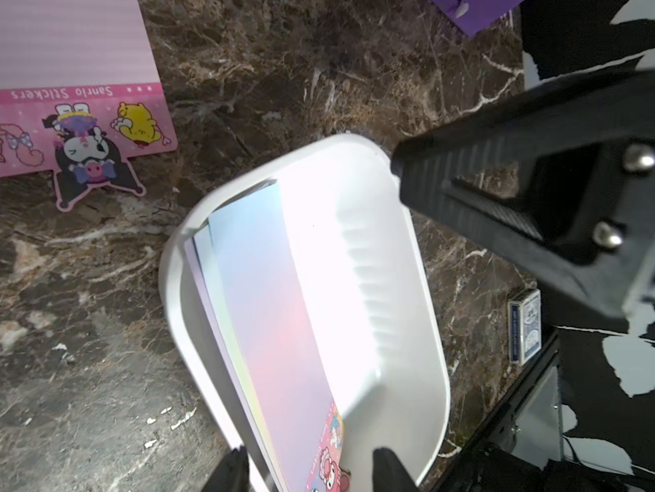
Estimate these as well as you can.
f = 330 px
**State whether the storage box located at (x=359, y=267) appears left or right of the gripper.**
right

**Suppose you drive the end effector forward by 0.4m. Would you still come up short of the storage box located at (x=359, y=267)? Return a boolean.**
False

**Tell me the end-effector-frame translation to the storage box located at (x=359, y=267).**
Right 0.046m, down 0.029m, forward 0.180m

